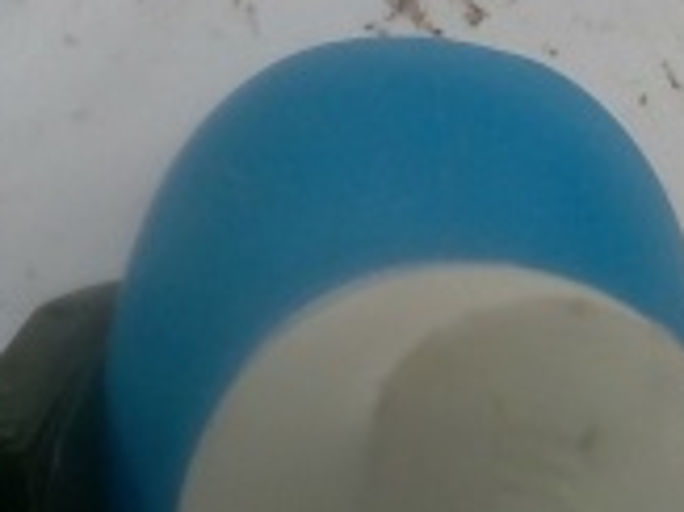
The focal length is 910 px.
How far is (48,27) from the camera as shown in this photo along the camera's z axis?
230 mm

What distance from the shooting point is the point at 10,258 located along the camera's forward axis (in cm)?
23.2

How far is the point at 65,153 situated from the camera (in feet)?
0.759

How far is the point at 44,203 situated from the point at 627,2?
0.517 feet

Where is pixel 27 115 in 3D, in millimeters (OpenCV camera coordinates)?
(-81, -36, 230)

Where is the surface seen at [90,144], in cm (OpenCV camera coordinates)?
(-6.5, -2.8, 23.2)

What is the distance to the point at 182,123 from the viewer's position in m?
0.233

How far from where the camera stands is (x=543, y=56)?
0.779 feet

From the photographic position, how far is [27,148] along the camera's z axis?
0.757 ft

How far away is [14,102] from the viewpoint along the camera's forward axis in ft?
0.755

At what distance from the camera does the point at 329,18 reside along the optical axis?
234mm

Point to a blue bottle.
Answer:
(388,308)
